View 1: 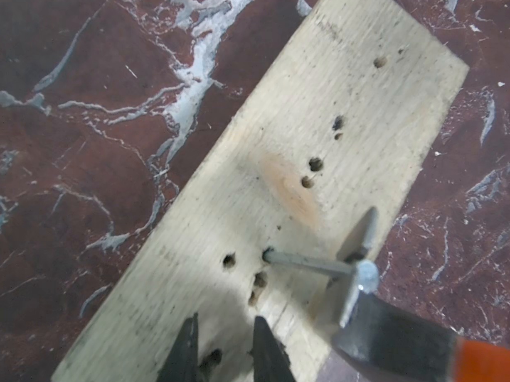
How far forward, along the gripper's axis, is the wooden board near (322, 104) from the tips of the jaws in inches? around 2.3 inches
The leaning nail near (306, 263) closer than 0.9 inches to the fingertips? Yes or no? no
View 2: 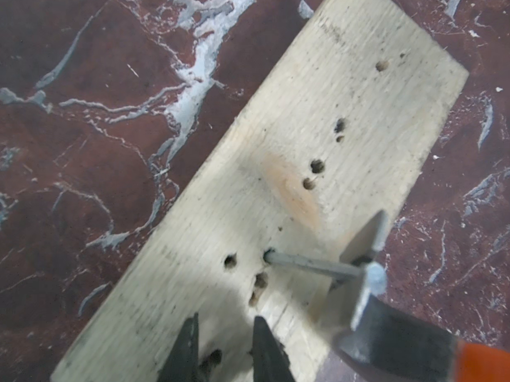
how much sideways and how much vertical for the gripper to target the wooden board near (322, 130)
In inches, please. right: 1.7 inches, then up: 1.9 inches
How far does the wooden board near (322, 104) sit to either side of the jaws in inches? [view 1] right: 1.7 inches
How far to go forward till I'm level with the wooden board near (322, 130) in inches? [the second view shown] around 2.1 inches
